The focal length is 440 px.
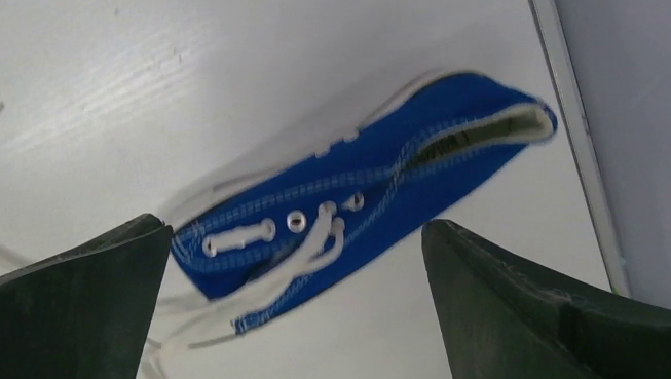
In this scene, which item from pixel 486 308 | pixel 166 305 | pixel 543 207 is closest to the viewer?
pixel 486 308

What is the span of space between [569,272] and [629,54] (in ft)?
0.50

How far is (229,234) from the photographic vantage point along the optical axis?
0.741ft

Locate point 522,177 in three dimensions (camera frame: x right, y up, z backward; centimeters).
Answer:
(12.2, 0.8, -30.0)

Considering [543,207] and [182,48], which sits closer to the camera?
[182,48]

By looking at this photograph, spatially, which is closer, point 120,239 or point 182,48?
point 120,239

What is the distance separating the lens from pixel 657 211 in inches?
12.15

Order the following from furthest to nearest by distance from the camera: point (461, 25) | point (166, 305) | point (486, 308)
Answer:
point (166, 305) > point (461, 25) > point (486, 308)

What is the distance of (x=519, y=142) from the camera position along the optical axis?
0.719 ft

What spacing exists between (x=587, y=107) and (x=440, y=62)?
0.11m

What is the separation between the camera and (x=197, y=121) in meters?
0.25

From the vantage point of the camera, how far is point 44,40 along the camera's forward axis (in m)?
0.22

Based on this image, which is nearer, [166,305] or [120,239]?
[120,239]

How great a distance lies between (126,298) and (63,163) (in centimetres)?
17.4

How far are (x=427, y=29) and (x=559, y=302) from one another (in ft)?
0.69

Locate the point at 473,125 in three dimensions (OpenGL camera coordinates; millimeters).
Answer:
(66, 31, -218)

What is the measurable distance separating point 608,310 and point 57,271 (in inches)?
4.17

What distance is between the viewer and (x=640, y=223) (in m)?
0.32

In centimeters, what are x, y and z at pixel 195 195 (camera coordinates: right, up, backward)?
(-8.6, -0.4, -26.6)

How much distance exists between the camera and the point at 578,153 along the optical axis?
308 millimetres

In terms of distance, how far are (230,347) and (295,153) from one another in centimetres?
14.5

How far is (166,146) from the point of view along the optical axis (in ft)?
0.83

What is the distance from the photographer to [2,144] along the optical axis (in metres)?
0.24
